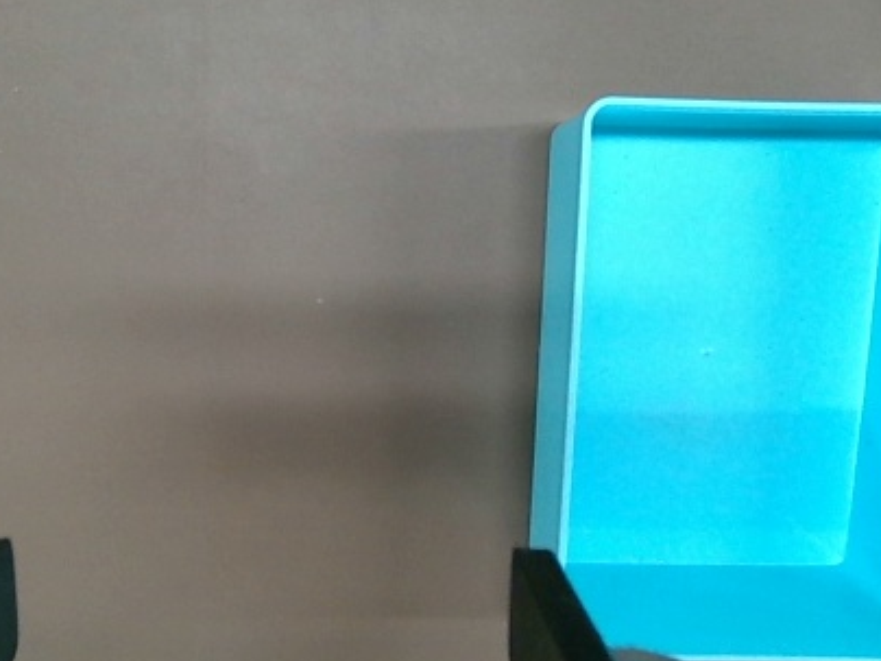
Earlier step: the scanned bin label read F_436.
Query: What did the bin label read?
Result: It read F_436.
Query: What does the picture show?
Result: An open bright blue rectangular bin sits on a plain grey-brown surface, with dark gripper fingers at the bottom edge.
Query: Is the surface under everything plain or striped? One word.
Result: Plain
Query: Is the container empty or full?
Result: The container looks empty in the part that is visible.
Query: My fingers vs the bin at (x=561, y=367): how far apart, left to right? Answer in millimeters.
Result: 150 millimetres right.
